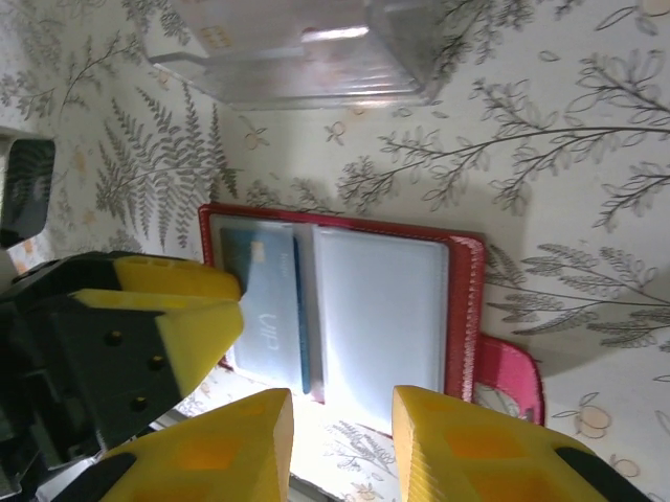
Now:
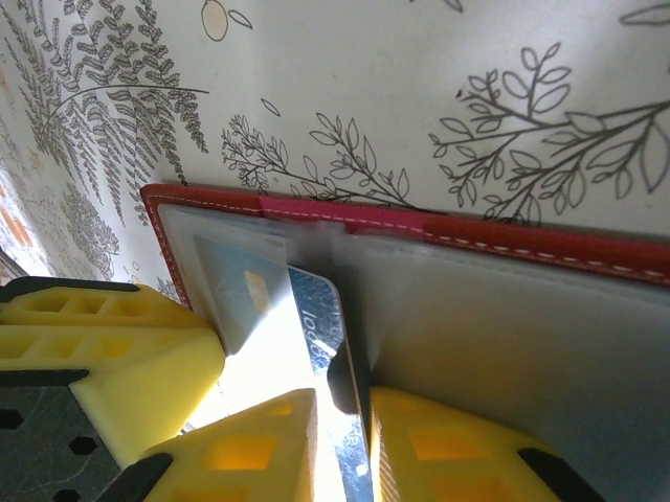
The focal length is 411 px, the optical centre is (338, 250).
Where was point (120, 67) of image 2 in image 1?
[190, 158]
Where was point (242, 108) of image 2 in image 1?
[260, 177]
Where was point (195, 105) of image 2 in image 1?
[234, 176]
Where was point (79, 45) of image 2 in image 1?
[163, 147]
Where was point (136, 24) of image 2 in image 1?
[207, 140]
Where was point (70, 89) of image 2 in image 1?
[146, 169]
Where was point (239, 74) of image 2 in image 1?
[260, 163]
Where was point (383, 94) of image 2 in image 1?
[320, 170]
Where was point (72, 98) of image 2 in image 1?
[146, 175]
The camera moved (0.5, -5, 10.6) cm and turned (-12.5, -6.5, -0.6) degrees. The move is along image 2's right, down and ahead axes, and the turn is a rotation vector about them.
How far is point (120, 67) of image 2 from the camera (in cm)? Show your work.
Match in image 1: (190, 158)
Lens distortion: small
Without the rotation = (190, 158) rotated by (12.5, 6.5, 0.6) degrees = (233, 61)
Disparity in x = 233 - 120 = 113 px
Pixels from centre = 233 - 338 = -105 px
Depth = (focal length * move right - pixels from centre * move ahead) / disparity = (411 * 0.5 - (-105) * 10.6) / 113 = (205.5 - (-1113)) / 113 = 1318.5 / 113 = 11.7 cm
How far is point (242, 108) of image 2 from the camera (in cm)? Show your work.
Match in image 1: (260, 177)
Lens distortion: small
Without the rotation = (260, 177) rotated by (12.5, 6.5, 0.6) degrees = (305, 80)
Disparity in x = 305 - 242 = 63 px
Pixels from centre = 305 - 338 = -33 px
Depth = (focal length * move right - pixels from centre * move ahead) / disparity = (411 * 0.5 - (-33) * 10.6) / 63 = (205.5 - (-349.8)) / 63 = 555.3 / 63 = 8.8 cm
